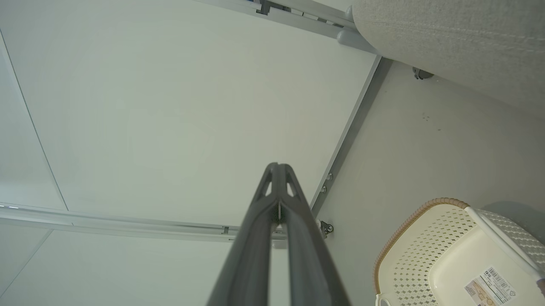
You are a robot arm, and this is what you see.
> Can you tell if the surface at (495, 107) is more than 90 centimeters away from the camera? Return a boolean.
false
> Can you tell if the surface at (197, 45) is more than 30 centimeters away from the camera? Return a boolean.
true
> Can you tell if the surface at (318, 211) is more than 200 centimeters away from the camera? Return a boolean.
false
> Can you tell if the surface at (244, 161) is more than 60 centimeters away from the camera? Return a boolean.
true
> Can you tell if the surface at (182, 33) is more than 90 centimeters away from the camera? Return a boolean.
false
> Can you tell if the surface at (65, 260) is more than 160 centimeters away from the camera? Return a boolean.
false
